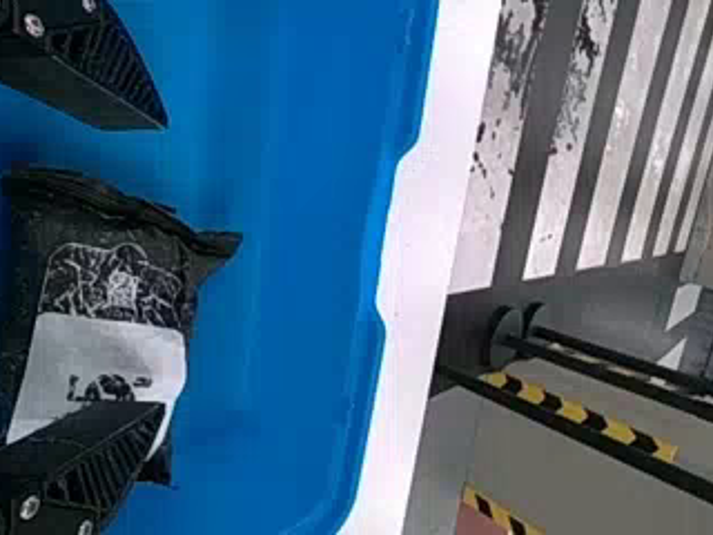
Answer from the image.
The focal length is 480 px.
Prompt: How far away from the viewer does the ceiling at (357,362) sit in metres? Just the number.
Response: no ceiling in view

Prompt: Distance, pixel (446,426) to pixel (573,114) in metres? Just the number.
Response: 1.61

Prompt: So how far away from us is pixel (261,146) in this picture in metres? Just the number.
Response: 0.24

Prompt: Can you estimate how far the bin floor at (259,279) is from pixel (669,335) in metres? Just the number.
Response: 6.98

